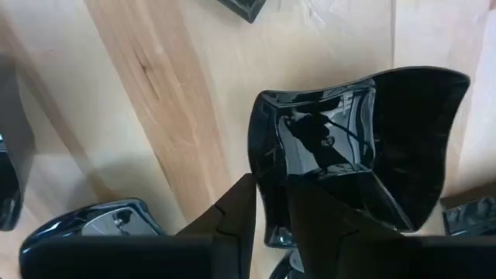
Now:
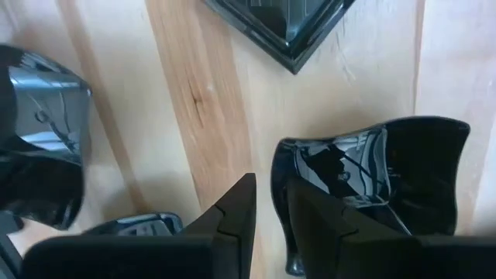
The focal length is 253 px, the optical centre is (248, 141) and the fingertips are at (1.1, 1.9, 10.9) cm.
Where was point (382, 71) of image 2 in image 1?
[354, 13]
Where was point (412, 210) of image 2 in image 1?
[398, 176]
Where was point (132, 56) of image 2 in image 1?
[58, 20]
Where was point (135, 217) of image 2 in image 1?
[97, 206]
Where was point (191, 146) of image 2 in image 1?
[149, 122]
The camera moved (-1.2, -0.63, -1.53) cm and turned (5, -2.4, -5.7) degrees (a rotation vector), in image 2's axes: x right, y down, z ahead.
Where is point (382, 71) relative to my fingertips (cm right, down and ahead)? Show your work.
Match in image 1: (354, 13)
Lens distortion: small
Without the rotation = (354, 13) rotated by (-5, 2.4, 5.7) degrees = (373, 49)
Parallax in y = 49 - 71 = -22 px
Pixels from centre = 49 - 141 = -92 px
Depth = (focal length × move down - pixels from centre × move ahead) / parallax = (253 × (-0.63) - (-92) × (-1.53)) / (-22) = (-159.39 - 140.76) / (-22) = -300.15 / (-22) = 13.6 cm
Right of the camera = (x - centre x) × depth / focal length = (382 - 248) × 13.6 / 253 = 7.2 cm
Down from the camera = (y - centre y) × depth / focal length = (71 - 141) × 13.6 / 253 = -3.8 cm
Offset = (right, down, depth) - fingertips = (7.2, -3.8, 13.6) - (1.1, 1.9, 10.9) = (6.1, -5.7, 2.7) cm
Between the fingers? no
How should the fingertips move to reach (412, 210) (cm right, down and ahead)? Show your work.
Match in image 1: (398, 176)
Lens distortion: small
Without the rotation = (398, 176) rotated by (-5, 2.4, 5.7) degrees = (410, 216)
Parallax in y = 216 - 210 = 6 px, too small to triangulate
Estimated depth ≈ 12.5 cm
Right of the camera = (x - centre x) × depth / focal length = (412 - 248) × 12.5 / 253 = 8.1 cm
Down from the camera = (y - centre y) × depth / focal length = (210 - 141) × 12.5 / 253 = 3.4 cm
Offset = (right, down, depth) - fingertips = (8.1, 3.4, 12.5) - (1.1, 1.9, 10.9) = (7.0, 1.5, 1.6) cm
Between the fingers? no
